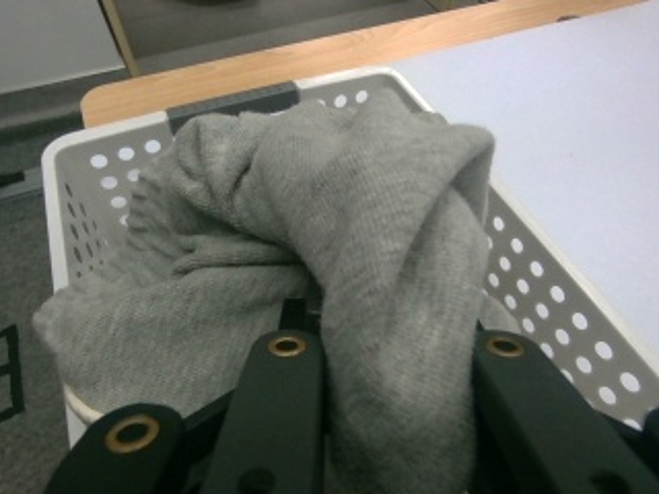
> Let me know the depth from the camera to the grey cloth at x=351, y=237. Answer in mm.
78 millimetres.
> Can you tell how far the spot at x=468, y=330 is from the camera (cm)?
7.6 centimetres.
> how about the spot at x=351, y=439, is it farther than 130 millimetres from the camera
No.
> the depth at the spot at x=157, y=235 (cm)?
14.8 centimetres.
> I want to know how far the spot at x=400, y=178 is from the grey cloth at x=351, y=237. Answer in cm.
1.4 centimetres.
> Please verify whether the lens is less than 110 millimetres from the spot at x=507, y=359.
Yes.
